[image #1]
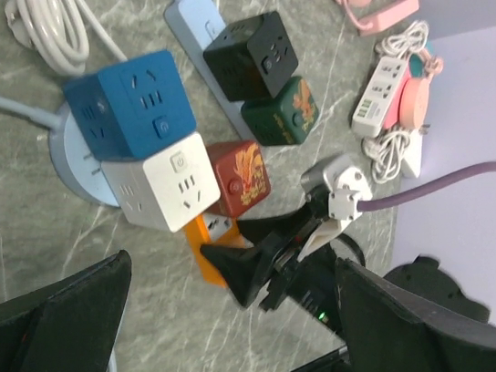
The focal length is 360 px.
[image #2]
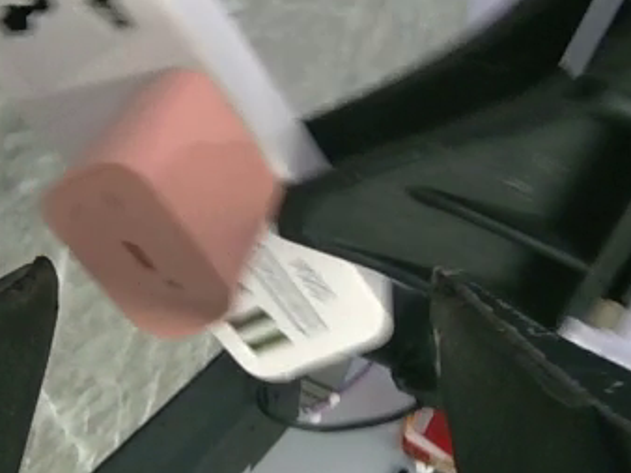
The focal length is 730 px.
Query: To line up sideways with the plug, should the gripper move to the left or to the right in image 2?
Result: Left
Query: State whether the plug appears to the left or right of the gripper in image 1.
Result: Left
